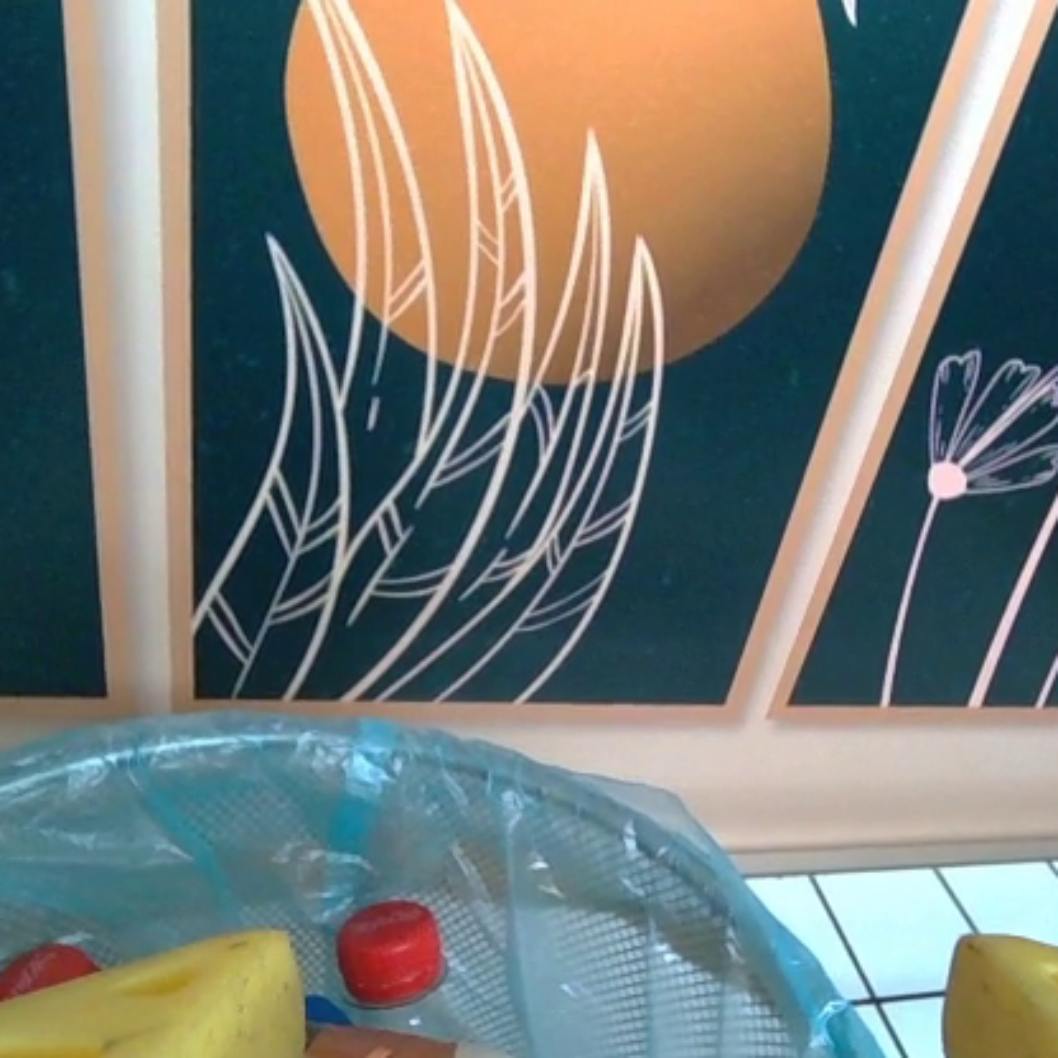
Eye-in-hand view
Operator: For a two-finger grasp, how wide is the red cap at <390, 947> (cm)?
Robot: ~2.9 centimeters
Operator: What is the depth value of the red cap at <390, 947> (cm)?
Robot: ~29.0 centimeters
